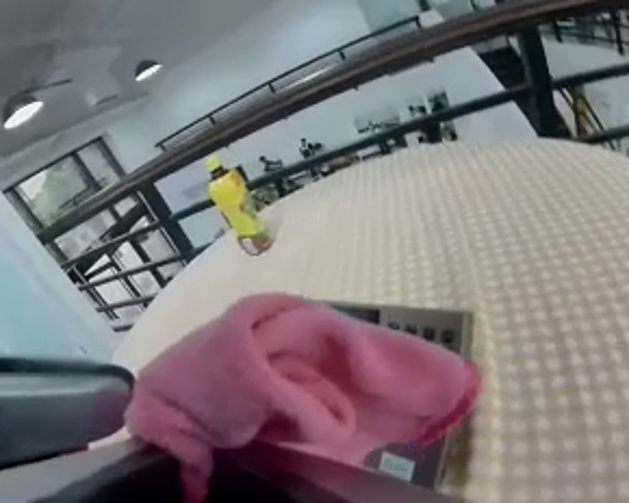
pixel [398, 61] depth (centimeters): 88
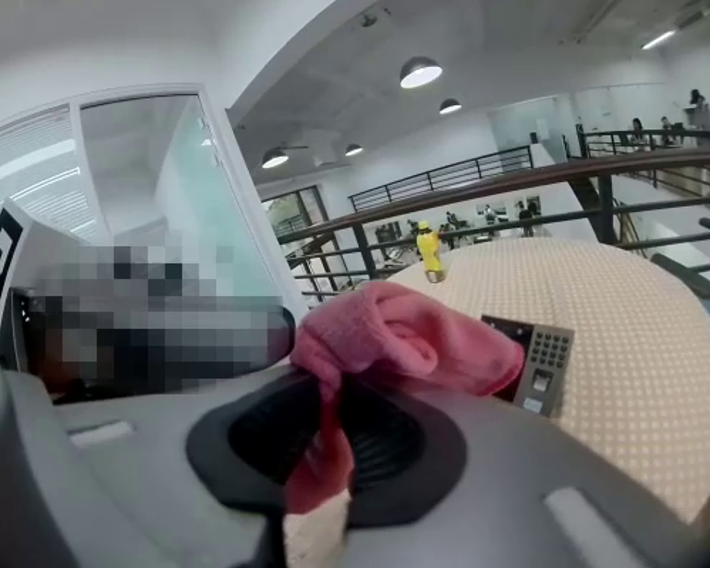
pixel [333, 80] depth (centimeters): 329
